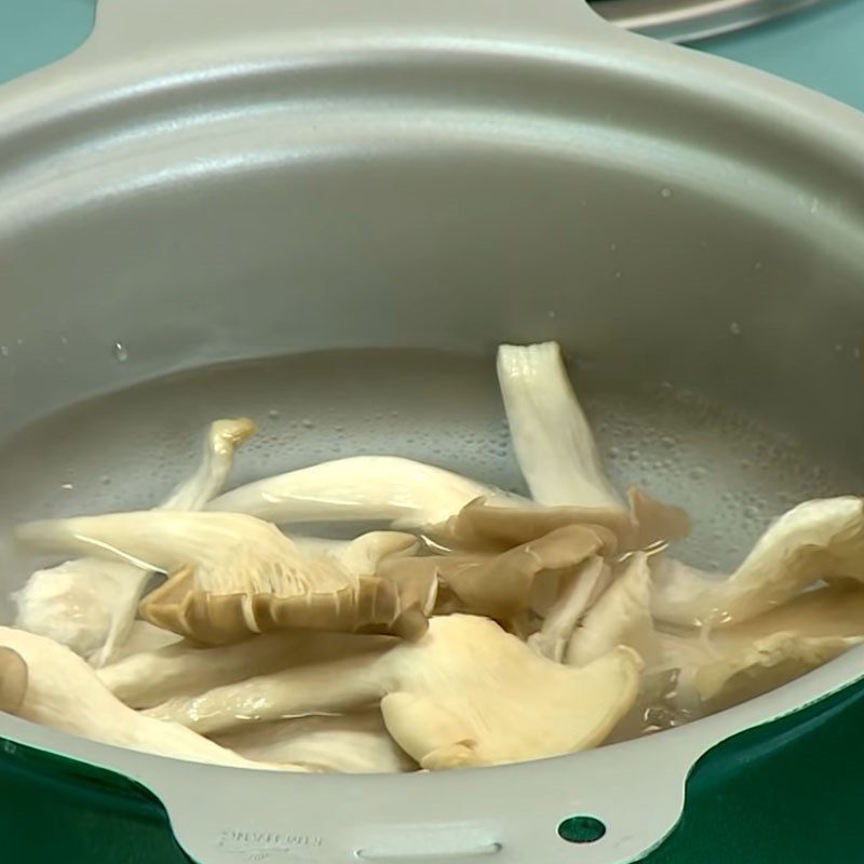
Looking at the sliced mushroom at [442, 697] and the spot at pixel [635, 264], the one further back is the spot at pixel [635, 264].
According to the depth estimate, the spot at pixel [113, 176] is 21.9 in from the camera.
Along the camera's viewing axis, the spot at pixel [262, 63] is 22.0 in out.
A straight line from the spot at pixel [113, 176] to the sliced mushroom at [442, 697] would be 7.4 in long.
